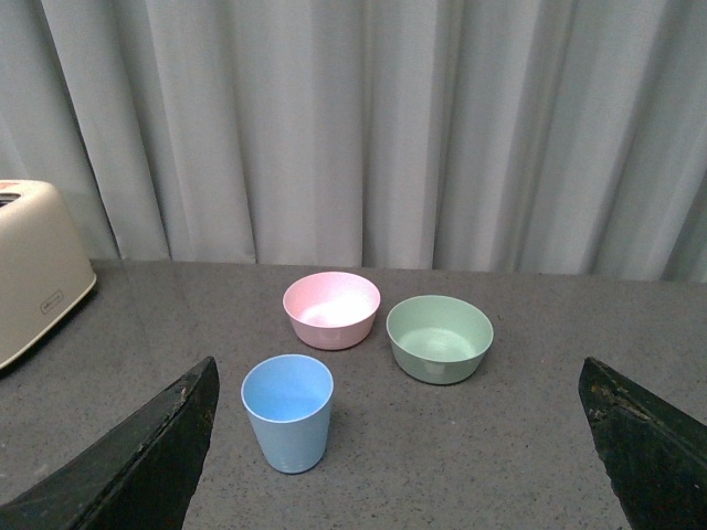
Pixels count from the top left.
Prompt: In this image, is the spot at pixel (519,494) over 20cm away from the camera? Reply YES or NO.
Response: YES.

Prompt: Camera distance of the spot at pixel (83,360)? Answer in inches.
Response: 20.2

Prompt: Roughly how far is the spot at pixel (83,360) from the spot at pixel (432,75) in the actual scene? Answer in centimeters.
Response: 54.6

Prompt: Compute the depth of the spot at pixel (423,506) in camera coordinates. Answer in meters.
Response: 0.361

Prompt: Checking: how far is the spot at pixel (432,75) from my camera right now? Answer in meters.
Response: 0.549

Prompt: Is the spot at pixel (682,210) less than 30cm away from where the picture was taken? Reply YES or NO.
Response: NO.

